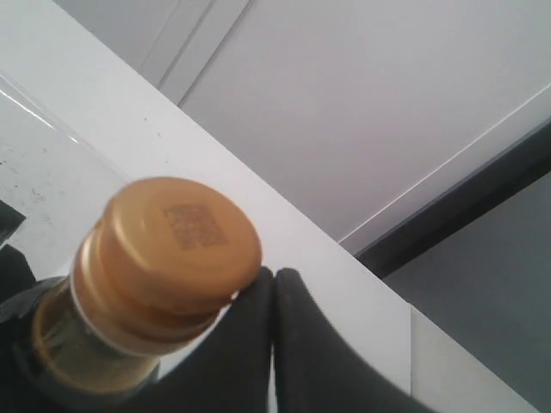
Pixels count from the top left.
how much to move the arm left or right and up or down so it lines up with the bottle
(Unit: inches)
Answer: left by 0.9; up by 1.0
If I'm looking through this camera, how far away is the bottle? (Unit: inches)
Answer: 3.8
